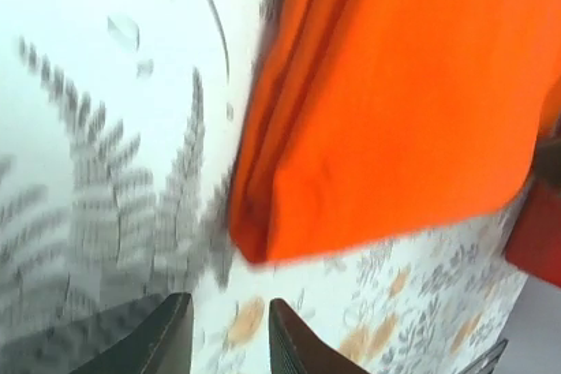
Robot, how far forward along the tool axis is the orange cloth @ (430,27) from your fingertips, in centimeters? 5.4
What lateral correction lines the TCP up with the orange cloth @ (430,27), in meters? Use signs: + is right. 0.054
